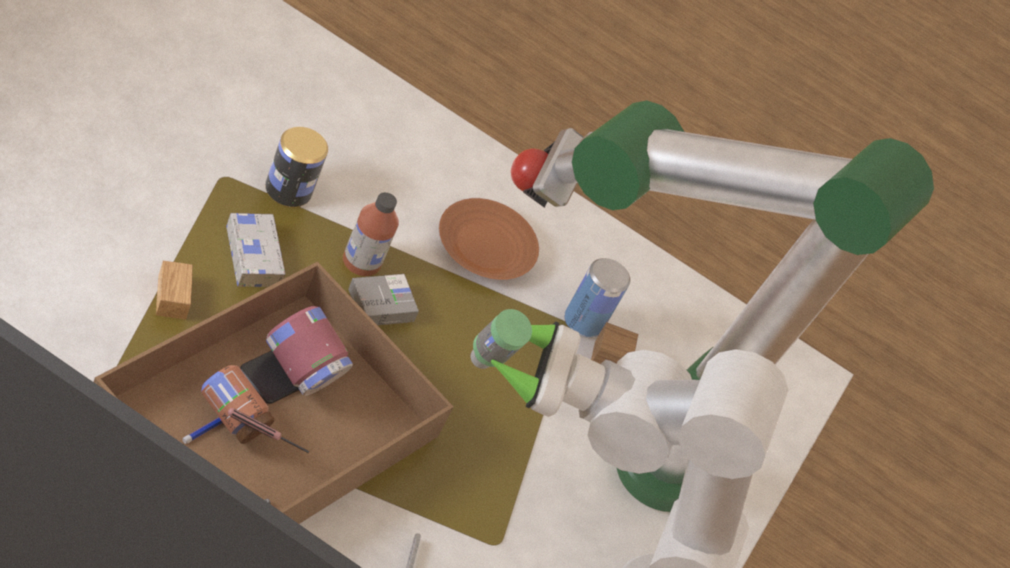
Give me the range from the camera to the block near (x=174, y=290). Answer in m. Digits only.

2.73

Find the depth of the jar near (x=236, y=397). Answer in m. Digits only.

2.61

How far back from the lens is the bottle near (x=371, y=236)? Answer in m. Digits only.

2.85

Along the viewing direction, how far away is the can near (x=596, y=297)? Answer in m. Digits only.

2.91

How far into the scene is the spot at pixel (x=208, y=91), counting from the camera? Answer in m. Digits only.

3.05

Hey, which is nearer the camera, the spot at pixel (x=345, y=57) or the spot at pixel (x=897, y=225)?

spot at pixel (x=897, y=225)

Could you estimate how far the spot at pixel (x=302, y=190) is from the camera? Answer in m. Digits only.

2.92

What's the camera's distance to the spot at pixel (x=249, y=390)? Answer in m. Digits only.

2.62

